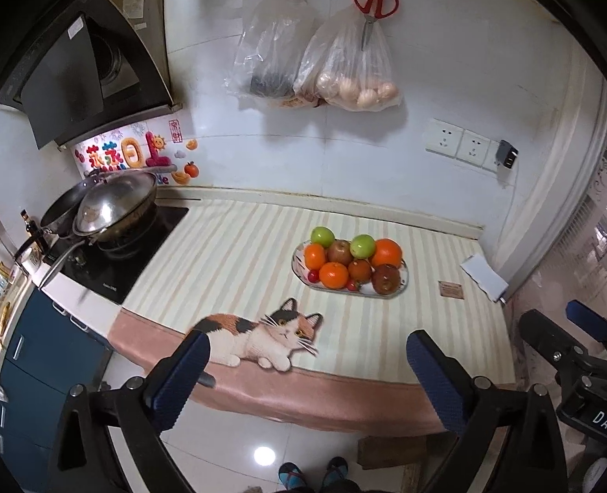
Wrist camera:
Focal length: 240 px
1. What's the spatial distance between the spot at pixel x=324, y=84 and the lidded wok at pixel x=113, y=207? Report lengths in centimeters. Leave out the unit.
60.9
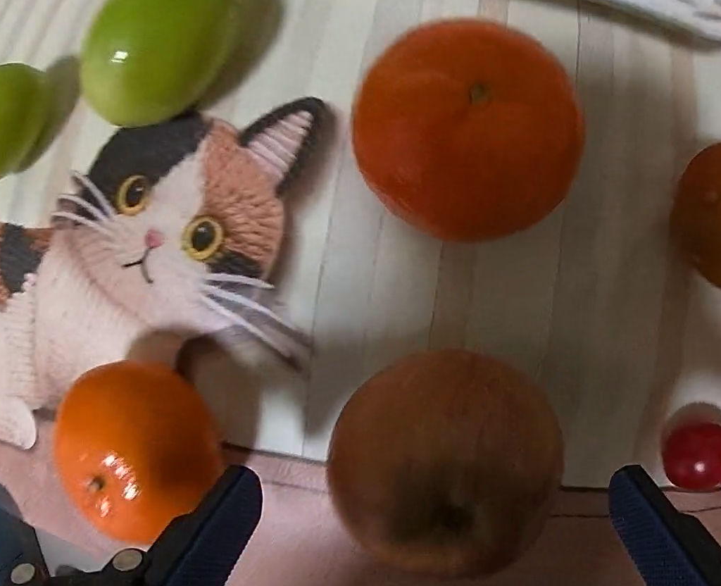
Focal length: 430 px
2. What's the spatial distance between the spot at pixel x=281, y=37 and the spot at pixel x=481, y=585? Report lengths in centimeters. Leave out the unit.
23.0
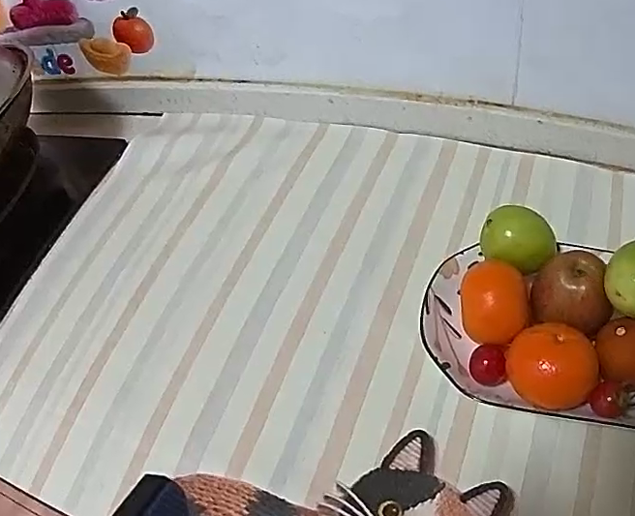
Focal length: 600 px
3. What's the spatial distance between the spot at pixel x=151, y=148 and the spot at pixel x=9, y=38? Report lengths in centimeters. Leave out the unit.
32.4
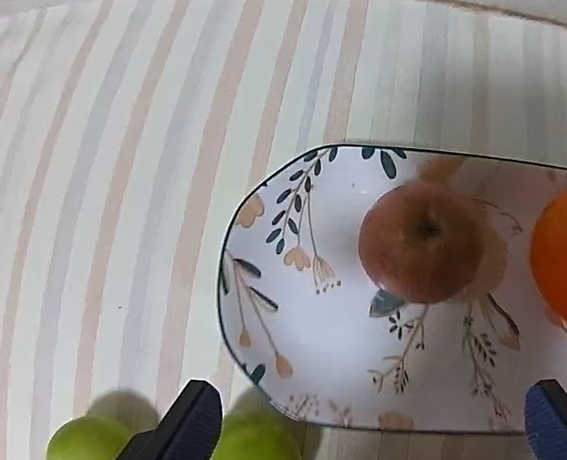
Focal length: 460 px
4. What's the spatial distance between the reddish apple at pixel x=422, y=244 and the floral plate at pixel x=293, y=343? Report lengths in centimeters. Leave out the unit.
9.9
